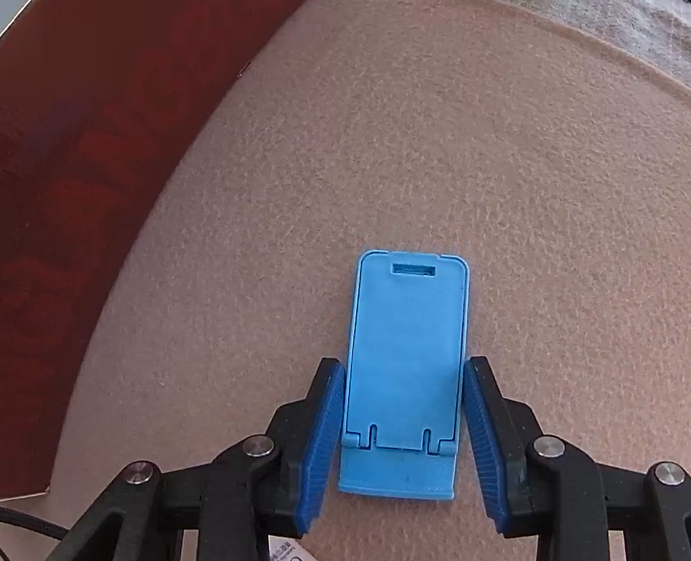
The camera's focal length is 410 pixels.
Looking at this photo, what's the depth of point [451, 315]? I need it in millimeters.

around 121mm

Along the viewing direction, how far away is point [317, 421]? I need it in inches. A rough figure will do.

around 4in

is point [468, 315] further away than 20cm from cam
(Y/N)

N

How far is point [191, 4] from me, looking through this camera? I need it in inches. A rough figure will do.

around 5in

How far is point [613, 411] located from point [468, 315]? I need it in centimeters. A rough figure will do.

around 6cm

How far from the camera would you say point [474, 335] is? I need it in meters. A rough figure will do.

around 0.13m

